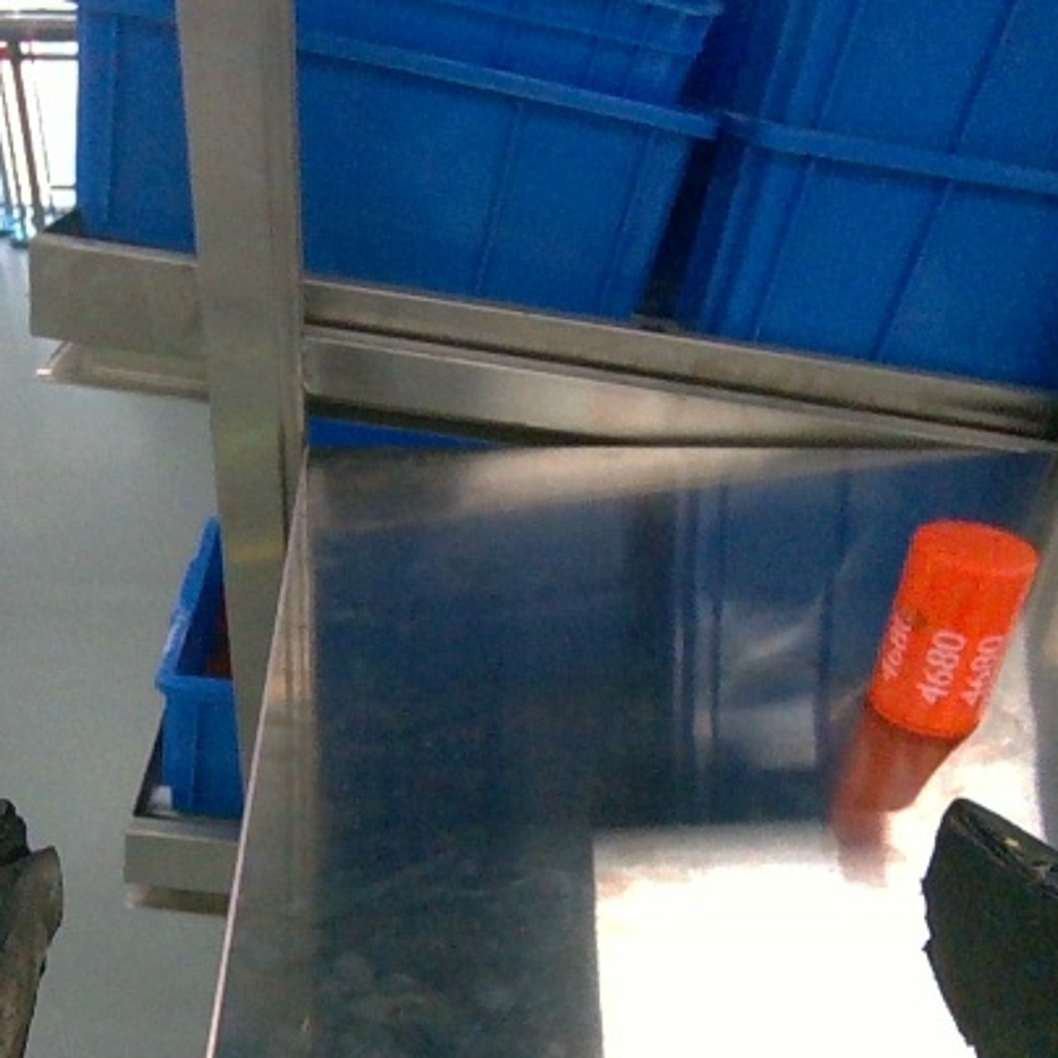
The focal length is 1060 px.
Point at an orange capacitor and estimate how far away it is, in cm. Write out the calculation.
Location: (967, 572)
Opposite edges: (916, 728), (984, 524)
Apparent size = √((984 − 916)² + (728 − 524)²) = 215 px
Physical size ≈ 9.1 cm
Depth = focal length × physical size ÷ apparent size = 1060 × 9.1 ÷ 215 = 44.9 cm
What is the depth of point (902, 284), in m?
0.777
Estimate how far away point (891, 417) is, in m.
0.780
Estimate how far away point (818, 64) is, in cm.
70.6
